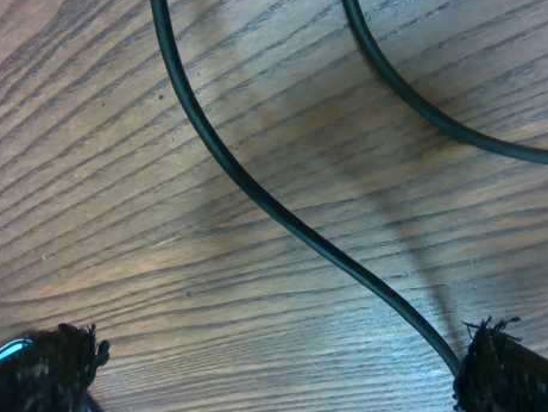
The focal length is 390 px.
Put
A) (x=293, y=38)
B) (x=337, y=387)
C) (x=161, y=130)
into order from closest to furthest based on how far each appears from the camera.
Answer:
(x=293, y=38) → (x=161, y=130) → (x=337, y=387)

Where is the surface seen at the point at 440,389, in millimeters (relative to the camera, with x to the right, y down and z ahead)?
(73, 81, 166)

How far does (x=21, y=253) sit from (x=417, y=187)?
187mm

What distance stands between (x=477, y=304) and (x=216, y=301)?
10.9cm

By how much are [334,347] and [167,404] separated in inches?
3.98

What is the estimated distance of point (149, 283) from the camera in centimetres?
18.1

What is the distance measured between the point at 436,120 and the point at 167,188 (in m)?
0.107

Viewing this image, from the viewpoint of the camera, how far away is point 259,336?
0.177m

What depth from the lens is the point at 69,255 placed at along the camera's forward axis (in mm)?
186

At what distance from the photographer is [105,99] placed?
0.154 metres

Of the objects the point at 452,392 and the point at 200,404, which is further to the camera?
the point at 200,404

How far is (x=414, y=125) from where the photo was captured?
0.434 ft

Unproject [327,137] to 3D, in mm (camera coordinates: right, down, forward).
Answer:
(20, -25, 140)

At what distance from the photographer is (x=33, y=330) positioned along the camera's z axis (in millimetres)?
209

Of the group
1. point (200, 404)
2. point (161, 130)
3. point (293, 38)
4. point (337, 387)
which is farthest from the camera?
point (200, 404)

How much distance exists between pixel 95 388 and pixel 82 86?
16.2cm

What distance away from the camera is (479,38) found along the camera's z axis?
11.9cm

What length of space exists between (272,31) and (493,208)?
100mm

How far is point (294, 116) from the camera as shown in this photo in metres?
0.140

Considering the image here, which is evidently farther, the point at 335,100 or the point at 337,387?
the point at 337,387

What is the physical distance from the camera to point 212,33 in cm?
13.7

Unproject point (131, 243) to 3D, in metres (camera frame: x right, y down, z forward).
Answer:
(-0.064, 0.017, 0.176)

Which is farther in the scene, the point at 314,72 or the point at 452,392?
the point at 452,392
